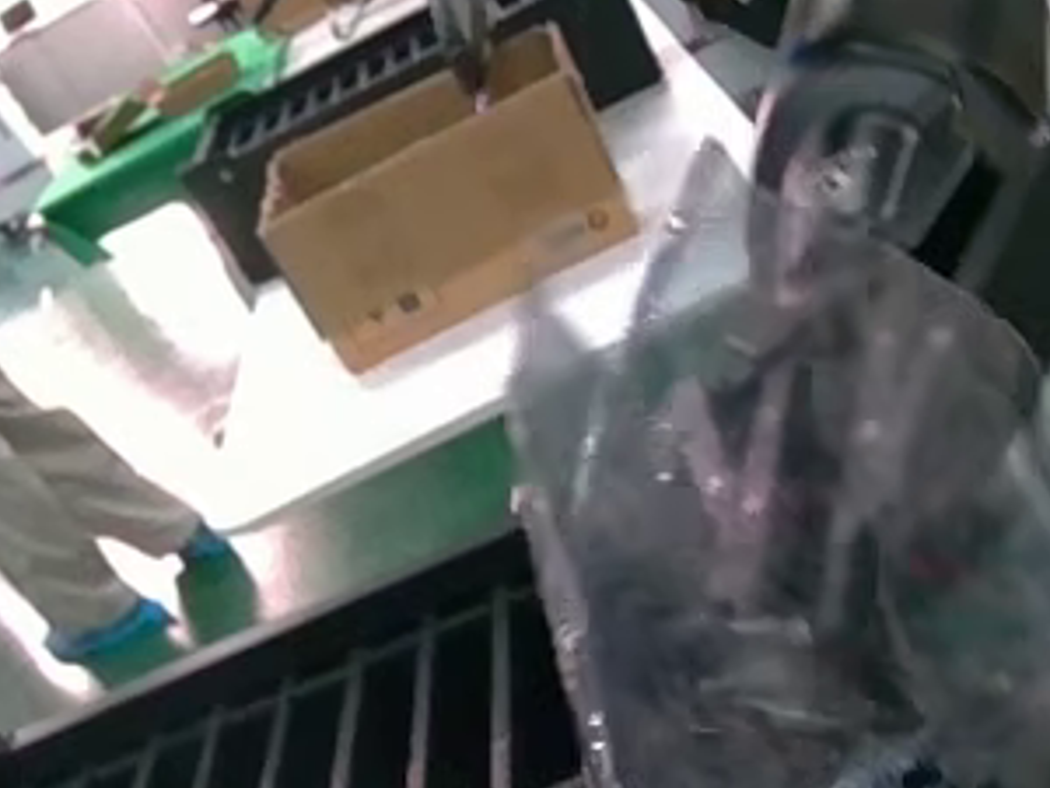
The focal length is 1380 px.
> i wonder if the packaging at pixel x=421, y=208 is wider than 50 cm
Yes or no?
No
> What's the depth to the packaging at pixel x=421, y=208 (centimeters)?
Approx. 121.7 cm
